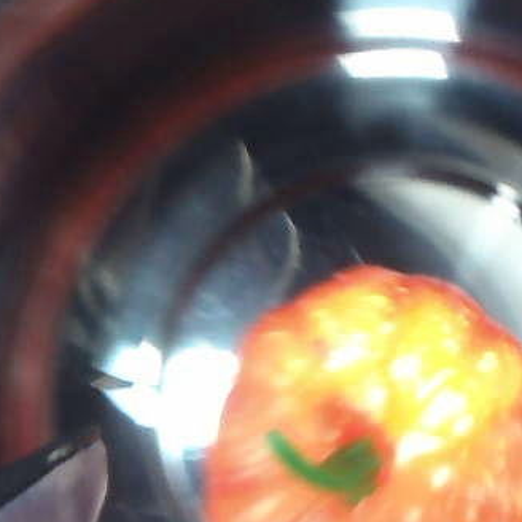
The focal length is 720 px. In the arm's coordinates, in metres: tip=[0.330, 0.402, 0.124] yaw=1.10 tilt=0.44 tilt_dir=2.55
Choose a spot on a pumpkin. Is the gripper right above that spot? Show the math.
Pumpkin: pixel (385, 454)
Going straight down, the gripper lands at: (356, 442)
Gap right in the picture ≈ 0.006 m
Gap up in the picture ≈ -0.003 m
Picture right, in the arm's axes = (cos(yaw), sin(yaw)) = (cos(1.10), sin(1.10)) = (0.454, 0.891)
Picture up, in the arm's axes = (-sin(yaw), cos(yaw)) = (-0.891, 0.454)
Move = gap right × picture right + gap up × picture up = 0.006 × (0.454, 0.891) + (-0.003) × (-0.891, 0.454) = (0.005, 0.004) m
New position = tip + move = (0.330, 0.402) + (0.005, 0.004) = (0.335, 0.406) m
Distance to move = √(0.005² + 0.004²) = 0.006 m
Lined up (within 0.02 m)? 0.006 < 0.02, so yes
